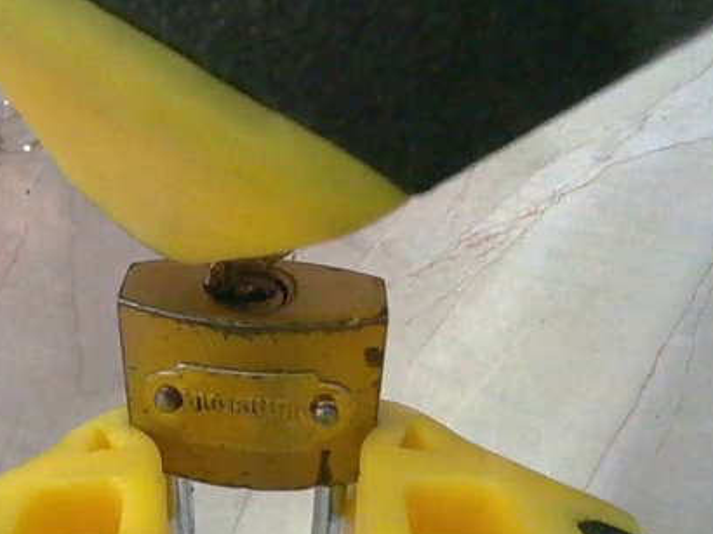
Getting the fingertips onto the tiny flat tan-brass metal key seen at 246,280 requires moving 0.00 m to the left, 0.03 m up and 0.00 m back.
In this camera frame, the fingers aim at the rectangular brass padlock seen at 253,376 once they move up.
